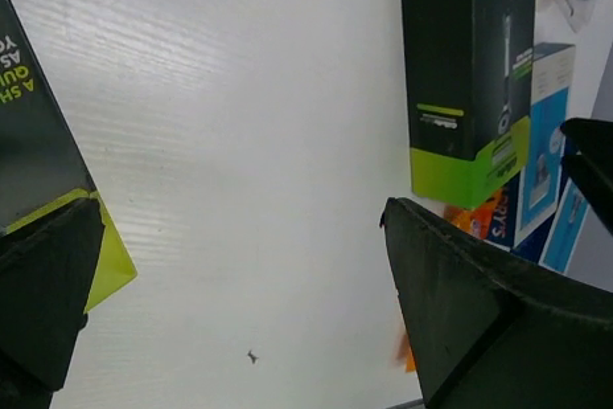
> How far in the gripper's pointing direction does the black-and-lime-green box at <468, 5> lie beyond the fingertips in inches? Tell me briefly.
8.0 in ahead.
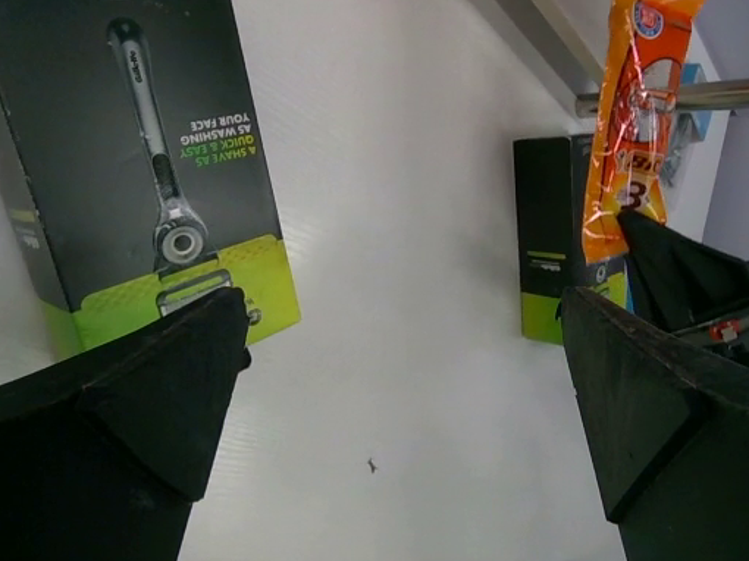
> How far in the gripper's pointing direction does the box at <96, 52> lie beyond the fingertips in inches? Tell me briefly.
4.1 in ahead.
